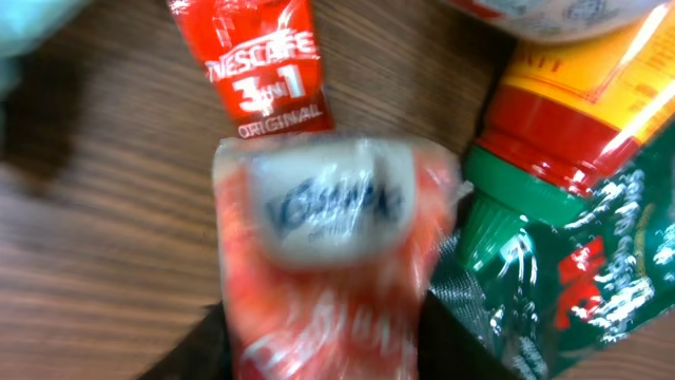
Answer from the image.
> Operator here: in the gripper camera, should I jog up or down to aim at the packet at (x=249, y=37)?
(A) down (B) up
(B)
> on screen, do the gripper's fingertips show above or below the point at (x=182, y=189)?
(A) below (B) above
(A)
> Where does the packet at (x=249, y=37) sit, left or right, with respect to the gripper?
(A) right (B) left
(B)
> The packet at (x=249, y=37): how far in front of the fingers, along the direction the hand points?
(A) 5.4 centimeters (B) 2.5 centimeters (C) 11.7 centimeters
(B)
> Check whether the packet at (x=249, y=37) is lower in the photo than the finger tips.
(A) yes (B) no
(B)
